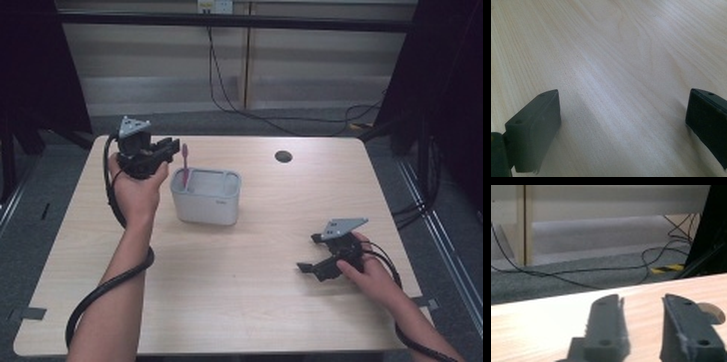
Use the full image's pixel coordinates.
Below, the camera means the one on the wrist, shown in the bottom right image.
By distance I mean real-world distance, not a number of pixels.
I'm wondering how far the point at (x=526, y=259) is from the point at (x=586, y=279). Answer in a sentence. I'd say 0.32 meters.
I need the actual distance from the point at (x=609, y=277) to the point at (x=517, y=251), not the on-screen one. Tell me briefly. approx 0.49 meters
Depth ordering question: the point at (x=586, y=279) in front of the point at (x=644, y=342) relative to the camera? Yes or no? No.
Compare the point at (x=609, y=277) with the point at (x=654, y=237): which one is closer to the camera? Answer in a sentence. It's the point at (x=609, y=277).
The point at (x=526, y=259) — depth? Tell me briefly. Looks like 1.57 meters.
